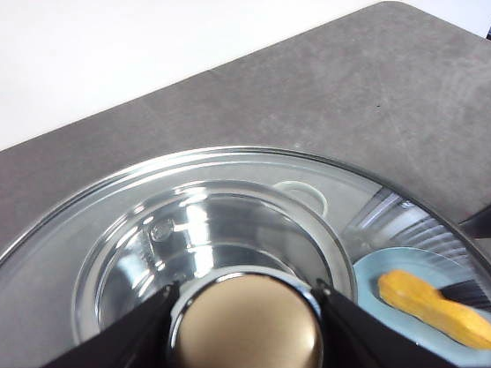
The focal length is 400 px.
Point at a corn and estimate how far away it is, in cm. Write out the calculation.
Pixel: (437, 308)
Opposite edges: (432, 326), (446, 299)
Apparent size = sqrt((446 - 432)^2 + (326 - 299)^2) = 30 px
Actual size: about 3.4 cm
Distance from the camera = focal length * actual size / apparent size = 400 * 3.4 / 30 = 45.3 cm
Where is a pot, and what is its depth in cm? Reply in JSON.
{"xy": [213, 237], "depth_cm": 19.2}
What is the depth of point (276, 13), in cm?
81.7
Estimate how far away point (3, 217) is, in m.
0.566
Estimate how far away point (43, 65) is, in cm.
61.7
